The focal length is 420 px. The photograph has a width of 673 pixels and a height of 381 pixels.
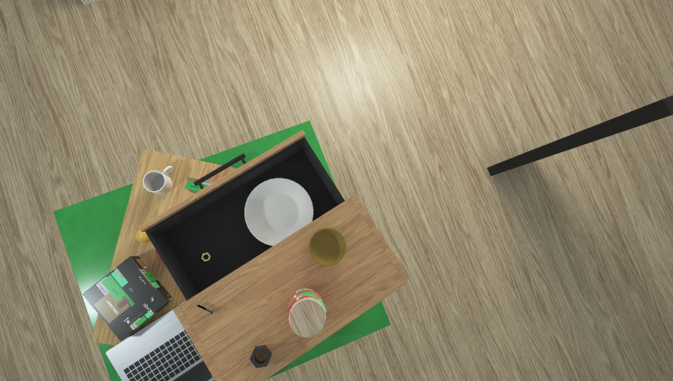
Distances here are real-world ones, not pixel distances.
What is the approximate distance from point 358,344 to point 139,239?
56.39 inches

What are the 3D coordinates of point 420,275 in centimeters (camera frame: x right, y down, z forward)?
(49.1, 49.6, 247.9)

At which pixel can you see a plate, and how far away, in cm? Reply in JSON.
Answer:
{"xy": [277, 210], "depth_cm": 104.0}

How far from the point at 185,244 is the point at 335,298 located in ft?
1.27

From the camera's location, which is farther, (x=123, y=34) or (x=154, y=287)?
(x=123, y=34)

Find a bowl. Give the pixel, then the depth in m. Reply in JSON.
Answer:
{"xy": [327, 247], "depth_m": 0.924}

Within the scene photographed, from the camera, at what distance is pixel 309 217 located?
103.2 centimetres

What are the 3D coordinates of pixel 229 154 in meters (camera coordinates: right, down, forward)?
(-0.392, -0.133, 1.552)

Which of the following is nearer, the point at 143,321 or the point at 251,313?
the point at 251,313

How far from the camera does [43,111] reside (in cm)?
237.8

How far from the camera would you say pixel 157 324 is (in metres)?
1.44

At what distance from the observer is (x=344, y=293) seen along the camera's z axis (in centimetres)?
91.9

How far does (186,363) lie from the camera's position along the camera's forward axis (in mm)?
1436

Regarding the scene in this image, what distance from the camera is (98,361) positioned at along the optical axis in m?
2.25

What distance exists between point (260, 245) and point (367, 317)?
0.67 m

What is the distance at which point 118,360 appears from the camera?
1.42 m

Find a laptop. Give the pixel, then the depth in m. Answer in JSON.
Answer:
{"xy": [159, 354], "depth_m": 1.430}

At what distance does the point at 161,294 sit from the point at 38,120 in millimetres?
1634

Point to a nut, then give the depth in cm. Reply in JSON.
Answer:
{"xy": [257, 362], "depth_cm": 86.9}

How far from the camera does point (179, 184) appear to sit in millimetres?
1519

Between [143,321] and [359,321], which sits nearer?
[143,321]
